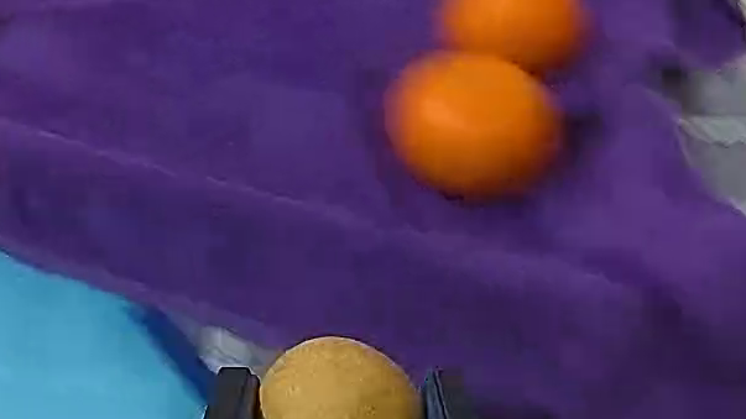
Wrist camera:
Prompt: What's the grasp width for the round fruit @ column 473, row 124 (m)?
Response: My estimate is 0.045 m.

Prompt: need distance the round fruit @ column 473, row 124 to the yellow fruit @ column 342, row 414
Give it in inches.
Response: roughly 4.0 in

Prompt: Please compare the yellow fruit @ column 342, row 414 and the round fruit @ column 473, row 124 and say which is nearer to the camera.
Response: The yellow fruit.

